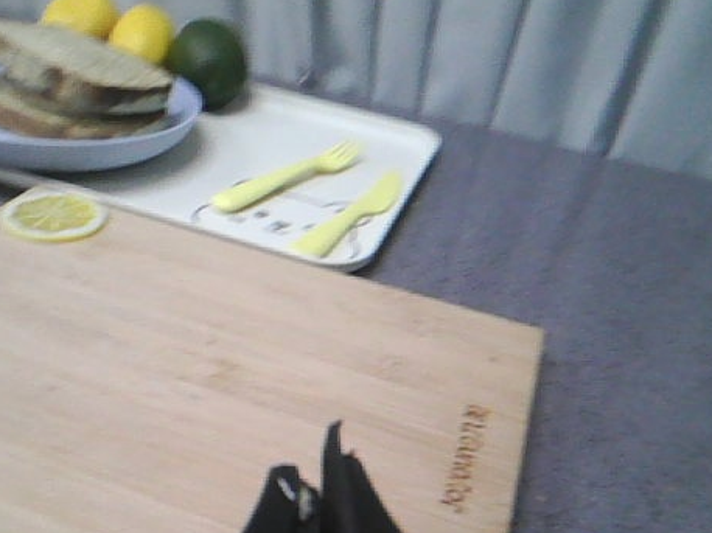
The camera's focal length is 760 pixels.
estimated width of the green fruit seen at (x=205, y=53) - 7cm
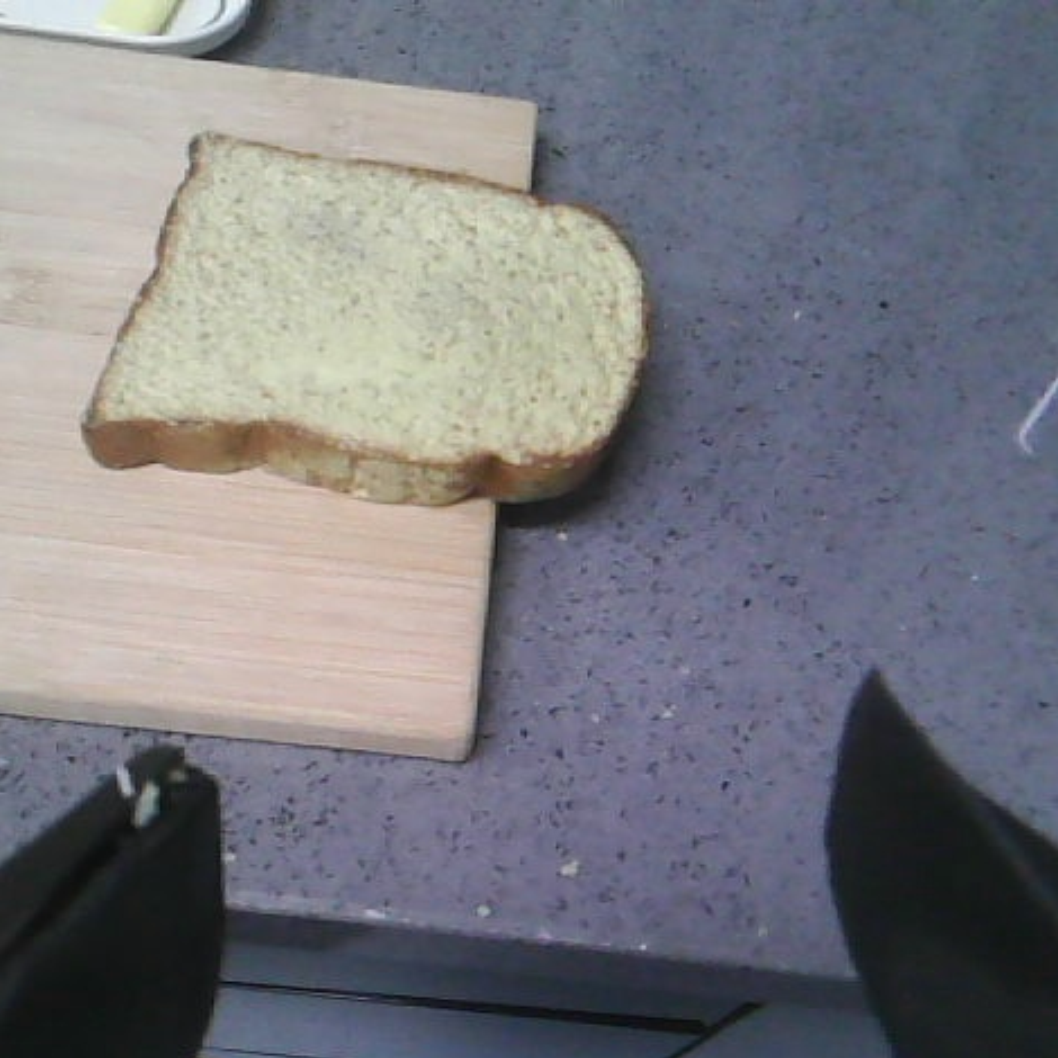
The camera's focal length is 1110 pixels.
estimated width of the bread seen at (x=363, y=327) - 14cm
